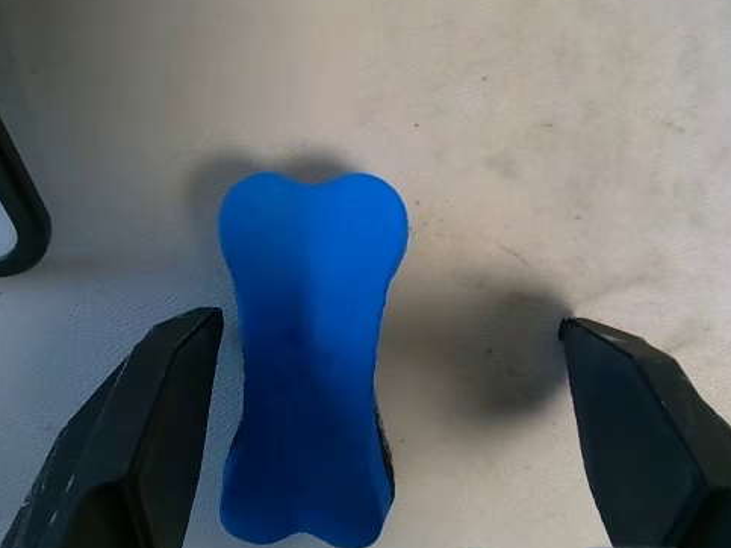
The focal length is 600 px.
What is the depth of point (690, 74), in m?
0.122
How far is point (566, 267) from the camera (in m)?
0.130
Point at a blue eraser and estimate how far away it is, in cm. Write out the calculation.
Pixel: (311, 370)
Endpoints: (313, 183), (313, 536)
Span in pixels = 536 - 183 = 353 px
True span ≈ 7.0 cm
Distance from the camera = focal length × true span / span in pixels = 600 × 7.0 / 353 = 11.9 cm
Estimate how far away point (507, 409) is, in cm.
13.6
